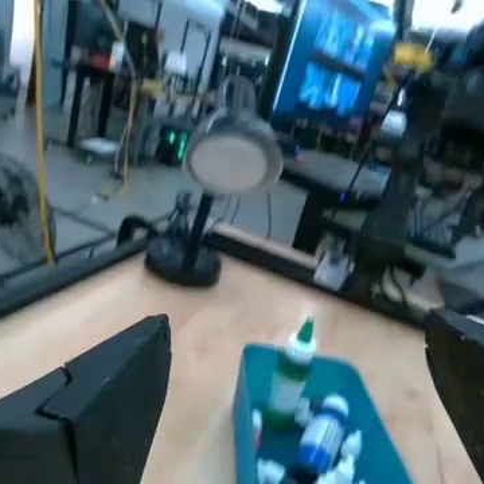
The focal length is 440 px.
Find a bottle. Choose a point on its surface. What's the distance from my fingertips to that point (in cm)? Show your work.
Where the fingertips would meet: pixel (295, 322), depth ≈ 11.0 cm
Bottle: pixel (321, 438), depth ≈ 38.4 cm
Ahead = object depth - fingertip depth = 38.4 - 11.0 = 27.4 cm
Right of the fingertips ≈ 4.9 cm
Down from the fingertips ≈ 15.1 cm
Distance = sqrt(ahead^2 + right^2 + down^2) = sqrt(27.4^2 + 4.9^2 + 15.1^2) = 31.7 cm
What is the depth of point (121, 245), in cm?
72.3
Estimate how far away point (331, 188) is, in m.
1.157
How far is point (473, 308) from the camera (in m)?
0.766
